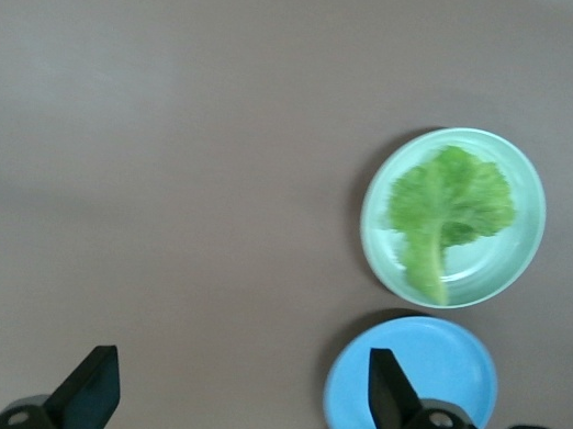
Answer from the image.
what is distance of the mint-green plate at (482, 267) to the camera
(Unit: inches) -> 19.1
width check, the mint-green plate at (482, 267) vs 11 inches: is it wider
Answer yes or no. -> No
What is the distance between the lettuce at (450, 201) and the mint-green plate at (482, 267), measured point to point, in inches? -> 3.7
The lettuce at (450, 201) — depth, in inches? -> 17.9
